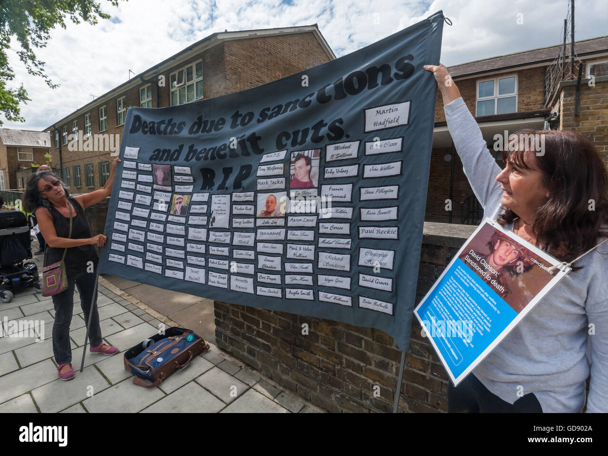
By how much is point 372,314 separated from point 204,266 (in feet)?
5.13

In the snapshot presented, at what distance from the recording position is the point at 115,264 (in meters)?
3.13

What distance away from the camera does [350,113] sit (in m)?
1.85

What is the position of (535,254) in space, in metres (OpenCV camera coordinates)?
(0.83, 0.10, 1.05)

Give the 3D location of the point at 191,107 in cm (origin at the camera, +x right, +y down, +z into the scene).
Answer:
(-108, -115, 281)

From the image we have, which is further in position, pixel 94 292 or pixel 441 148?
pixel 441 148

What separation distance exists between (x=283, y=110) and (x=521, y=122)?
10730 mm

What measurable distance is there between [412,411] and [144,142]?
3414mm

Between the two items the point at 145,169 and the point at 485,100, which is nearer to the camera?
the point at 145,169

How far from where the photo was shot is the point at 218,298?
256 centimetres

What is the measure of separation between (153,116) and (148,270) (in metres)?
1.60

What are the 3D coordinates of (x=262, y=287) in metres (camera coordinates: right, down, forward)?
(-0.33, 0.47, 2.32)

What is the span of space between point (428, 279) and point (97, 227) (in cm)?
677

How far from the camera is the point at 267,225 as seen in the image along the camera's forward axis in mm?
2287

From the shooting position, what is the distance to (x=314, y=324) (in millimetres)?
2411

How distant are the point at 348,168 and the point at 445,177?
46.5 ft

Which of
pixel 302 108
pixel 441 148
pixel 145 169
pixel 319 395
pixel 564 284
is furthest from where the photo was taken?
pixel 441 148

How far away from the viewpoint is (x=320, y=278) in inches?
80.4

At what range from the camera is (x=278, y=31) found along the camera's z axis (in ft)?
45.3

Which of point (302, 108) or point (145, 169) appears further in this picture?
point (145, 169)

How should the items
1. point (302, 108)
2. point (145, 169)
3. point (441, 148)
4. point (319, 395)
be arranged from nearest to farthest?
point (302, 108) → point (319, 395) → point (145, 169) → point (441, 148)

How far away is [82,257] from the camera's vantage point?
304 cm

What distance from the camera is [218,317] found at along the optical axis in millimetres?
3388
